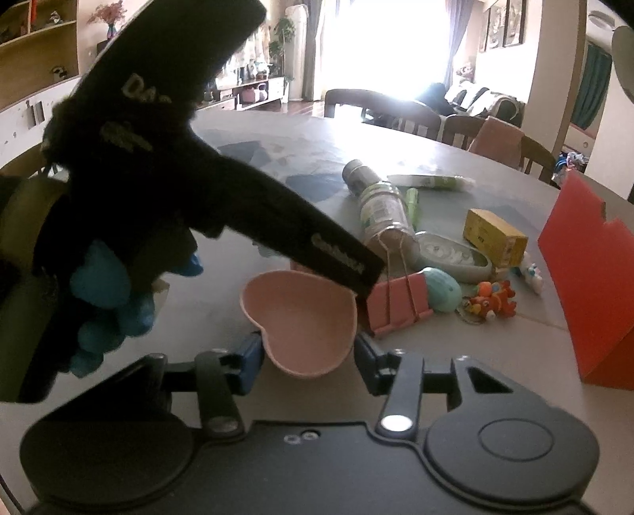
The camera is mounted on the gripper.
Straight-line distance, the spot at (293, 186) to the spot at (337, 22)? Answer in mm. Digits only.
4794
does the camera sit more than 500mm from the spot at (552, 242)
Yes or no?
no
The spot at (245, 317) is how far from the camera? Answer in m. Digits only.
0.189
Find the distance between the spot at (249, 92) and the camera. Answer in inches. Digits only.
126.2
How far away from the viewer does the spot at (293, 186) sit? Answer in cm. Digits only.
33.3
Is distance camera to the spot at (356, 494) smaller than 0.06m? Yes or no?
yes
